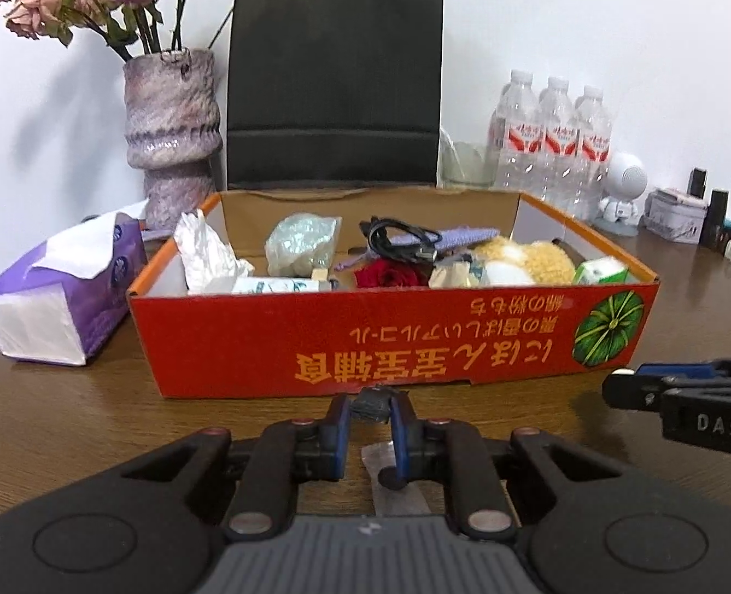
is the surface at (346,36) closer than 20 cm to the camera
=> no
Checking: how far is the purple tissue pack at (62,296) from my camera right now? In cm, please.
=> 21.7 cm
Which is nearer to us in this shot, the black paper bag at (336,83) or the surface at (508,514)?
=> the surface at (508,514)
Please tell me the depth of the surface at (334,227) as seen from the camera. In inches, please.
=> 13.6 in
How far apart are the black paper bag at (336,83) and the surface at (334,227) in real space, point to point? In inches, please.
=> 8.3 in
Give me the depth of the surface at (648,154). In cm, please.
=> 57.9 cm
